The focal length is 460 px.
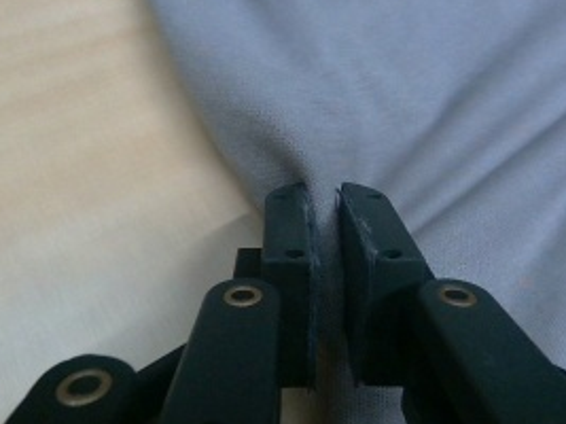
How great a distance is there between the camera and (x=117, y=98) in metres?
0.150

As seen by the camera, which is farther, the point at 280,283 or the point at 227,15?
the point at 227,15

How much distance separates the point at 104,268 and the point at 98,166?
3.3 centimetres

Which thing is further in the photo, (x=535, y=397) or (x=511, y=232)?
(x=511, y=232)

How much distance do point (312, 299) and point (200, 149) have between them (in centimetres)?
7.6

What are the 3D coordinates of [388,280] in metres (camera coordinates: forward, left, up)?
(0.075, -0.017, -0.011)

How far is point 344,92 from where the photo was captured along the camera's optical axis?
13.7 centimetres

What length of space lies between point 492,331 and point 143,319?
3.42 inches

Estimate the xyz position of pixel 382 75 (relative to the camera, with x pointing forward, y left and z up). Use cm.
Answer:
(14.8, -3.2, 4.4)

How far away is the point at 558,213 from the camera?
5.19 inches

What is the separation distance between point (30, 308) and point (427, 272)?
99 mm

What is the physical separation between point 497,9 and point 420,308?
155 millimetres

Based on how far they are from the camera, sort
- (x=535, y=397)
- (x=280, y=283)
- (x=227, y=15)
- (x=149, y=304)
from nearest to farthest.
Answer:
(x=535, y=397) → (x=280, y=283) → (x=149, y=304) → (x=227, y=15)

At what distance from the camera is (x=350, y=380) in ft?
0.291

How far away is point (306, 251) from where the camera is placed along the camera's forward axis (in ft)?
0.256

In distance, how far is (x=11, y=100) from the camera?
0.145 m

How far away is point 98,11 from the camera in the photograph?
6.51 inches

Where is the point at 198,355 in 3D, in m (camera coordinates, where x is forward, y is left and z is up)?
(0.058, 0.011, -0.018)

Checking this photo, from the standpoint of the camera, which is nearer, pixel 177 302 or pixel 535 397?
pixel 535 397

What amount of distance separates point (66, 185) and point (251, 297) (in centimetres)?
8.8

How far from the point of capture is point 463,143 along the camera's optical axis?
141 millimetres

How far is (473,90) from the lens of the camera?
0.154m

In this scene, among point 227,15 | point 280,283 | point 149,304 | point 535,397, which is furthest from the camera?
point 227,15
